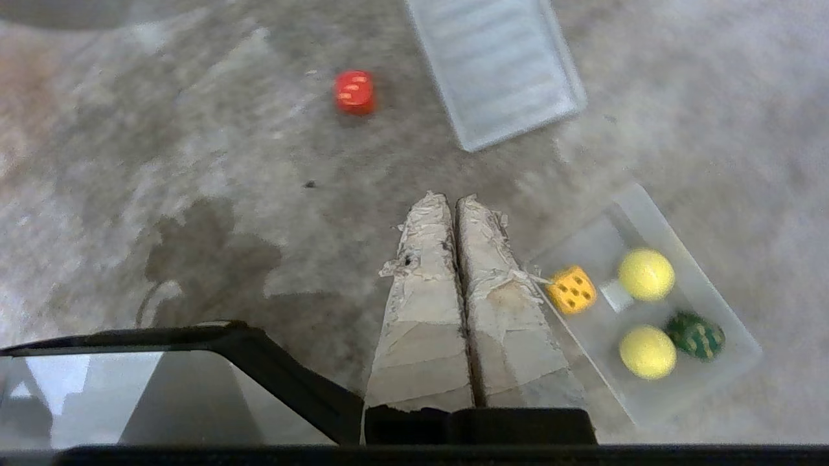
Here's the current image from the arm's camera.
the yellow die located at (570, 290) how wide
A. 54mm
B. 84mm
A
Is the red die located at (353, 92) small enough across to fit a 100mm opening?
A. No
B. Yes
B
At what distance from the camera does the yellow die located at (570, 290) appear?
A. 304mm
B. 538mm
B
